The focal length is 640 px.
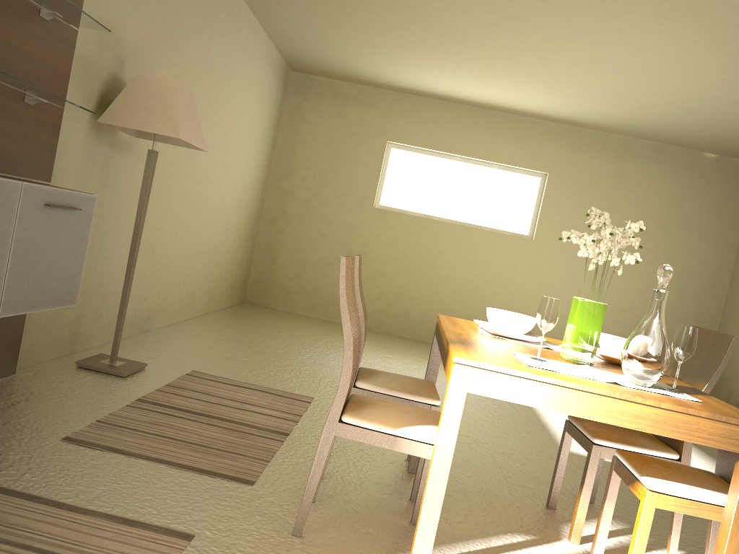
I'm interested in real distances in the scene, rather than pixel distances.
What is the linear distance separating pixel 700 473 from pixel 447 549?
3.29 feet

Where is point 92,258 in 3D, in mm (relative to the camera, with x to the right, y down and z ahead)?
(-1758, -117, 4056)

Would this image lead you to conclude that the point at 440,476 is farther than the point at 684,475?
No

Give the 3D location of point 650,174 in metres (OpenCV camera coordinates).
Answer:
(3.42, -1.25, 7.78)

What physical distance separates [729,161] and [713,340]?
5.85 meters

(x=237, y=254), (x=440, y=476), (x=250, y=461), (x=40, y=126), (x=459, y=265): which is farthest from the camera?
(x=459, y=265)

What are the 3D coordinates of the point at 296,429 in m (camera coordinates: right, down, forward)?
(-0.40, 0.84, 3.51)

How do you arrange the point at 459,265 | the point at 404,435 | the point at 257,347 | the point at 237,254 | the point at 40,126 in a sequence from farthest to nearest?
the point at 459,265, the point at 237,254, the point at 257,347, the point at 40,126, the point at 404,435

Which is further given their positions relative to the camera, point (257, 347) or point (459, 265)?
point (459, 265)

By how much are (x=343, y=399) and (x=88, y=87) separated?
98.7 inches

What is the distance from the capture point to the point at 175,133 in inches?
143

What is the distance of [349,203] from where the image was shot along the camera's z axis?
26.4 feet

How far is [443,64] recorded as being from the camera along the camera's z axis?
21.2ft

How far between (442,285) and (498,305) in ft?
2.41

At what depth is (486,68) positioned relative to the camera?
247 inches

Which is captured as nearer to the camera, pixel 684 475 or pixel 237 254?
pixel 684 475

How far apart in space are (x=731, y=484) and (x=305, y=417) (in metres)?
2.33

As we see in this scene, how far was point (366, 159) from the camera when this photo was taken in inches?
316

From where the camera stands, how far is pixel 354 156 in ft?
26.3

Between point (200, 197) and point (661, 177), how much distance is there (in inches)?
215

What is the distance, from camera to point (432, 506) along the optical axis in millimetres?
2025

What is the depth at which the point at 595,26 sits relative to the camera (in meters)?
4.73

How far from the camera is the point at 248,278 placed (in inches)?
320
